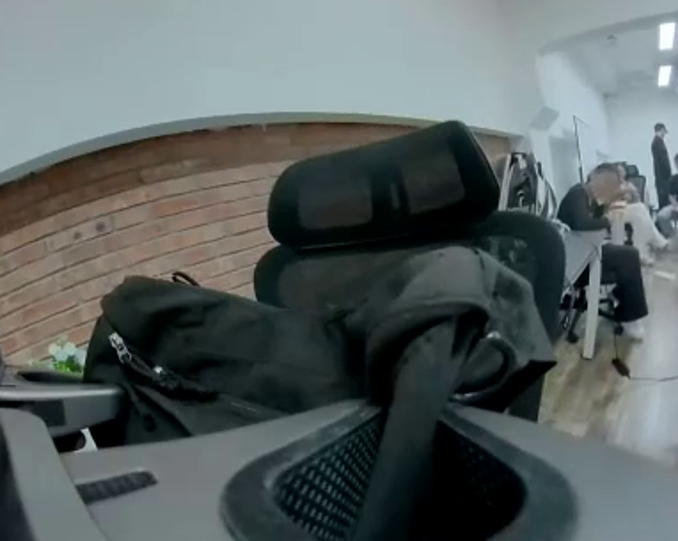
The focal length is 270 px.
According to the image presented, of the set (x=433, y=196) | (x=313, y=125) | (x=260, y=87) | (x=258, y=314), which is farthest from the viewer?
(x=313, y=125)

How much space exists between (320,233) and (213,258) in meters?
0.615

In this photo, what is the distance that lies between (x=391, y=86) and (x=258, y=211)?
763 millimetres

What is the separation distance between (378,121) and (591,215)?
4.394 ft

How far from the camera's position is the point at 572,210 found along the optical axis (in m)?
1.189

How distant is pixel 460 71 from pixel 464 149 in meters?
1.414

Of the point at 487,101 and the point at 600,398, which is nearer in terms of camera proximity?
the point at 600,398

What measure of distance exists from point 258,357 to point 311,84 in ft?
3.215

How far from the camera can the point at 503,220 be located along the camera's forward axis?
30.9 centimetres

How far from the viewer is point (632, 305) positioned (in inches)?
37.62

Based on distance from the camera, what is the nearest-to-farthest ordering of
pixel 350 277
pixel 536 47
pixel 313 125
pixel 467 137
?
pixel 467 137 < pixel 350 277 < pixel 313 125 < pixel 536 47

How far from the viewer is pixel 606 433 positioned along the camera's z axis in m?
0.651

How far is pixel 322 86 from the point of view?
87.2 centimetres

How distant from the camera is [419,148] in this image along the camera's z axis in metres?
0.334

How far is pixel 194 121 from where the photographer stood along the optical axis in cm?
73.1

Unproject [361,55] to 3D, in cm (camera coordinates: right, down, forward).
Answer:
(4.9, -87.2, 92.3)

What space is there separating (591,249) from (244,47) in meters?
1.487

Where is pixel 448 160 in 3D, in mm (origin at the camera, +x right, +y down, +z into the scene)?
(134, -143, 307)

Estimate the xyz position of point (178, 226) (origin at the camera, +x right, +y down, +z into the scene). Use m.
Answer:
(-0.524, -0.141, 0.838)

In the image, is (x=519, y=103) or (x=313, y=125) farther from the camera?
(x=519, y=103)

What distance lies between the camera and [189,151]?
825mm

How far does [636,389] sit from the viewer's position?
734 mm
